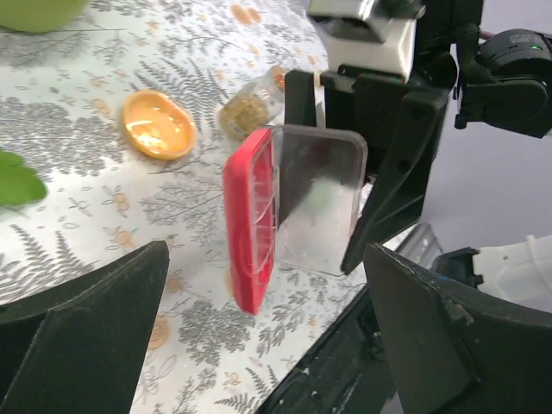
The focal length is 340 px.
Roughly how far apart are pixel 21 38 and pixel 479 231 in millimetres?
792

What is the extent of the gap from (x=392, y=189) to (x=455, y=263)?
30.4cm

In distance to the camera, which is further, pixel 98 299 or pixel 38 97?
pixel 38 97

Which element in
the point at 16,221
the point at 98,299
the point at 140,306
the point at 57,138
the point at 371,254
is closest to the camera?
the point at 98,299

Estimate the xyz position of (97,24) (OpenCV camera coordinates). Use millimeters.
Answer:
(-178, -193, 347)

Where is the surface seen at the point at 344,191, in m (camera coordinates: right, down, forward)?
(0.050, -0.012, 0.223)

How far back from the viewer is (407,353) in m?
0.104

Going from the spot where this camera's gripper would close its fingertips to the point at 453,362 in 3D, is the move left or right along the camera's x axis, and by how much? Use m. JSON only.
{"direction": "right", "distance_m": 0.044}

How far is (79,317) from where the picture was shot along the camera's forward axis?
8.2 cm

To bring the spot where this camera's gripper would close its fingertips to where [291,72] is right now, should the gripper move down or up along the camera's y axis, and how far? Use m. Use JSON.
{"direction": "up", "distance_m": 0.118}

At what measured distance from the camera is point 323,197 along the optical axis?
0.230 metres

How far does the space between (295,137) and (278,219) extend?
62 millimetres

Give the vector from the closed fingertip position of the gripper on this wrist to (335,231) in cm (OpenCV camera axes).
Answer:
(4.8, -0.3, 8.8)

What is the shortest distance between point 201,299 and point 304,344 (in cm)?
14.1

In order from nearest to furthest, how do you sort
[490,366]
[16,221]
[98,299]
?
[490,366], [98,299], [16,221]

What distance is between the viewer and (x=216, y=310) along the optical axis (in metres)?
0.323

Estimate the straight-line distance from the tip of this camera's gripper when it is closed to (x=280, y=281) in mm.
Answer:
253

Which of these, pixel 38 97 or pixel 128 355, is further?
pixel 38 97

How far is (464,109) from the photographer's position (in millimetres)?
264

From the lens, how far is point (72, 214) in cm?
26.6

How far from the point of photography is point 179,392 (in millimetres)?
273

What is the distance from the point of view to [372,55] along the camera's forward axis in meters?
0.219

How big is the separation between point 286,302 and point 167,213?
0.552 feet

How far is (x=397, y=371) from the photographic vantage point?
0.370 feet

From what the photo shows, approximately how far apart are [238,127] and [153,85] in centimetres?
10.4

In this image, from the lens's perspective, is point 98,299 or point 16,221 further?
point 16,221

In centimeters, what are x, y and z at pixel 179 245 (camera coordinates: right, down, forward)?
(-8.5, 3.3, 32.1)
